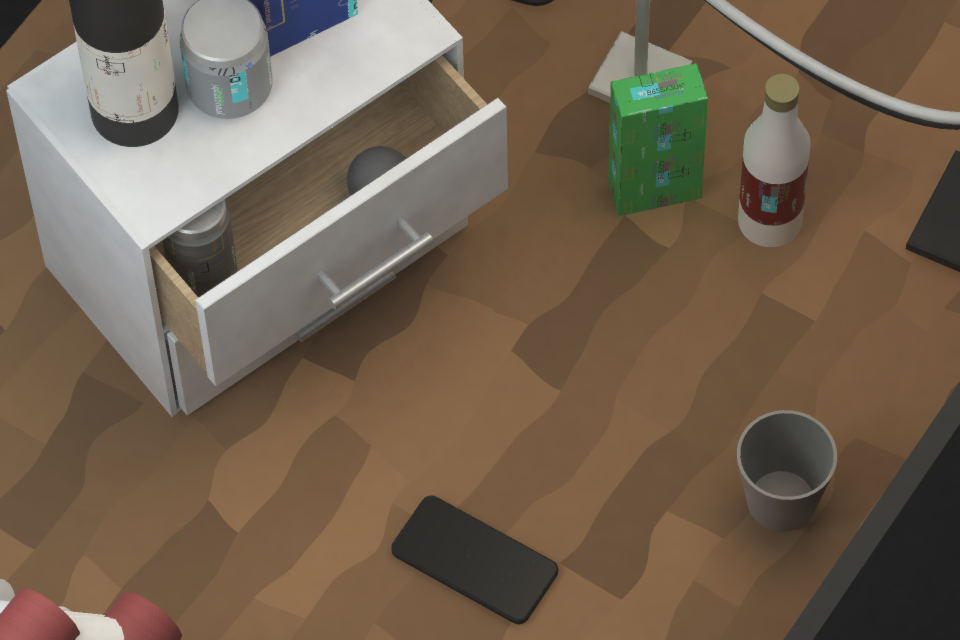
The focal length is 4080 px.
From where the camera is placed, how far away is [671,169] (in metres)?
3.757

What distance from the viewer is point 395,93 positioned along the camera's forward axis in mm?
3692

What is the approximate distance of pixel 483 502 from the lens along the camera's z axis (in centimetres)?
367.1

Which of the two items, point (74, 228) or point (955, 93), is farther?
point (955, 93)

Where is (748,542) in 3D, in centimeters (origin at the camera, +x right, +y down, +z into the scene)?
(24.0, 19.9, 364.7)

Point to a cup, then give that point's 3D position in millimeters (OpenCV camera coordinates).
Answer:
(785, 468), at (275, 134, 3673)

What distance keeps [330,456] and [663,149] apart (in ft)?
1.353

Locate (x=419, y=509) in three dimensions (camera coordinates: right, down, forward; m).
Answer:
(-0.054, 0.170, 3.659)

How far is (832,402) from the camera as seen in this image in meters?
3.714

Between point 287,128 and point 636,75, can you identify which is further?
point 636,75

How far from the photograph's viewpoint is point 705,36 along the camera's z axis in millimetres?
3905

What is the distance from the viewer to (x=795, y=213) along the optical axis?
147.77 inches

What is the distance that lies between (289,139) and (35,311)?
0.397m

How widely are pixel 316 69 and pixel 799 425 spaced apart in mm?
532

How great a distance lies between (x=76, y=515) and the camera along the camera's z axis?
3.671 m

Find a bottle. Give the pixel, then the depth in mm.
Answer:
(774, 168), 3670 mm

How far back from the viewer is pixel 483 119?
3515 millimetres

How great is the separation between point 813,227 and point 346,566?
0.551 metres
